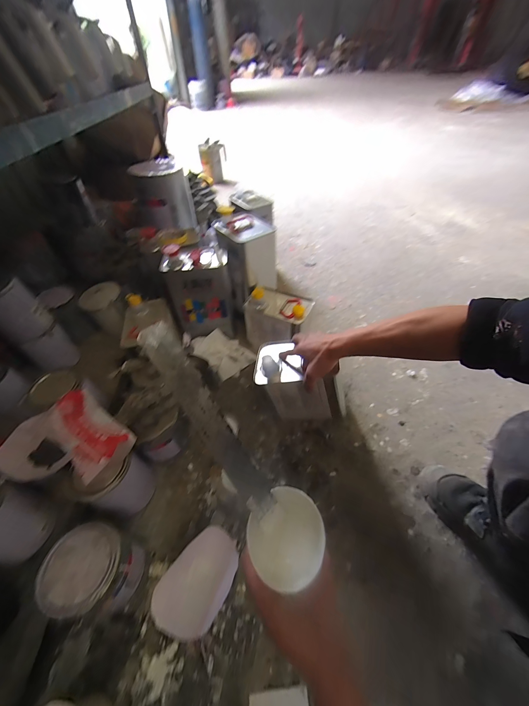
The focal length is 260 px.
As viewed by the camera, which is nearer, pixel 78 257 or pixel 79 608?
pixel 79 608

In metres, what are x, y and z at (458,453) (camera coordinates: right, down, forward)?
(0.436, 0.226, 0.594)

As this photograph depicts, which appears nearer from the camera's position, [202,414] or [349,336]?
[202,414]

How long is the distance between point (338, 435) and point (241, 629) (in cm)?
38.0

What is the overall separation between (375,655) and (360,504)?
201 mm

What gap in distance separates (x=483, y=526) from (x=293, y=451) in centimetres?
35.0

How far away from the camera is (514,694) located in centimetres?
36.3

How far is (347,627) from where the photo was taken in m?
0.412

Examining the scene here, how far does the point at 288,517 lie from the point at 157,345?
251 millimetres

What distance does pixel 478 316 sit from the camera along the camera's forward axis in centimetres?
32.8

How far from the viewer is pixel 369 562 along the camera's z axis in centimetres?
47.0

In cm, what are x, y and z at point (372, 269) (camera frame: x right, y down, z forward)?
(45.2, -35.0, 110.8)

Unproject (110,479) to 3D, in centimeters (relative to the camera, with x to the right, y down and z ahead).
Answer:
(-26.2, 21.5, 45.0)

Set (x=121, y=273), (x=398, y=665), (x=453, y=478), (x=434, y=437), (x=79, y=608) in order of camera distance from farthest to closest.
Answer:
(x=121, y=273), (x=434, y=437), (x=453, y=478), (x=398, y=665), (x=79, y=608)

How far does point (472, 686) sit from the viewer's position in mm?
369

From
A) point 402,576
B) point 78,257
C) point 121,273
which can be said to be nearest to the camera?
point 402,576

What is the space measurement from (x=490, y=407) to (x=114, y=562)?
0.853 metres

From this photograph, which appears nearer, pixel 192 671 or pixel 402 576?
pixel 192 671

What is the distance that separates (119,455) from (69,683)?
12.48 inches

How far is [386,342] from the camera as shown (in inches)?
15.91

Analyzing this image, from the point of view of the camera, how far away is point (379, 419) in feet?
2.144

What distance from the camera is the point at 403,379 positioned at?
28.47 inches

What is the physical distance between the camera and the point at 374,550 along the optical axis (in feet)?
1.579
